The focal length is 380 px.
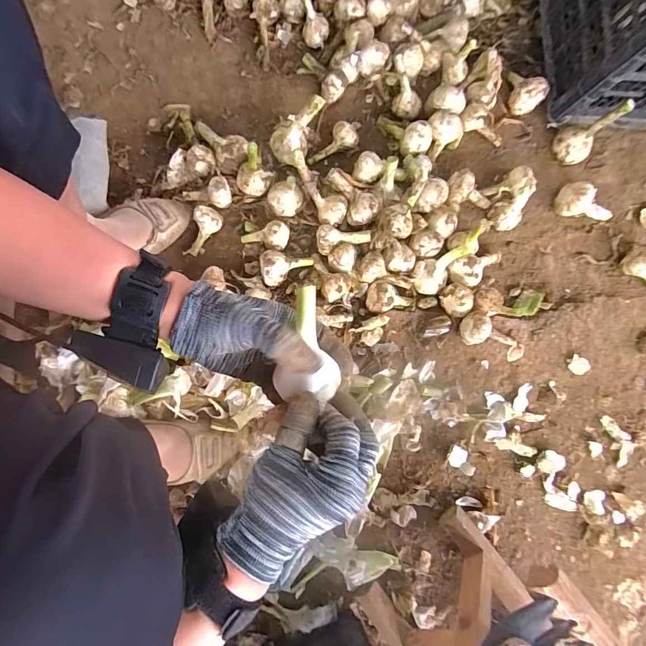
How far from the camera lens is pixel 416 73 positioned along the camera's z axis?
678 millimetres

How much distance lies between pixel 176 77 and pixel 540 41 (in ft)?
2.051

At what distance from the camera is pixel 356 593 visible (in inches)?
19.75

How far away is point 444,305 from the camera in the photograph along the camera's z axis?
580mm

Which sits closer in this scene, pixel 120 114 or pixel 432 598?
pixel 432 598

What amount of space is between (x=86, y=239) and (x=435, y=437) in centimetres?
51.2

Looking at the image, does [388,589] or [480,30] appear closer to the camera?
[388,589]

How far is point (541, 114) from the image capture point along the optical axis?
2.307 feet

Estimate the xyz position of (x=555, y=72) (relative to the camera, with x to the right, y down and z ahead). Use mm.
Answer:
(374, -407, 694)

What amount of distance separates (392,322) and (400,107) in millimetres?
355

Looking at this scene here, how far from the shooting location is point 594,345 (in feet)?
2.082

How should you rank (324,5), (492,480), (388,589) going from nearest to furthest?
(388,589) → (492,480) → (324,5)

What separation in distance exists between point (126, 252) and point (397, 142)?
1.749 feet

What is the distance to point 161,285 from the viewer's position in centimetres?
27.1

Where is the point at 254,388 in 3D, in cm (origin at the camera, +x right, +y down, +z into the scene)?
(-9.4, 8.9, 49.2)

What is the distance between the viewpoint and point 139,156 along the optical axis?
0.611 meters

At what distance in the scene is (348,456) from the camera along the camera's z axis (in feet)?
0.821

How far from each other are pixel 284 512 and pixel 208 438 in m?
0.288

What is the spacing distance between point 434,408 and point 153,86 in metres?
0.695

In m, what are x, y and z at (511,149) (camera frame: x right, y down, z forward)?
(0.309, -0.287, 0.694)

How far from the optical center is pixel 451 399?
57.7 cm

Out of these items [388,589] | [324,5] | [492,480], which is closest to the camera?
[388,589]

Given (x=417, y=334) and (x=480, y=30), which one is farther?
(x=480, y=30)
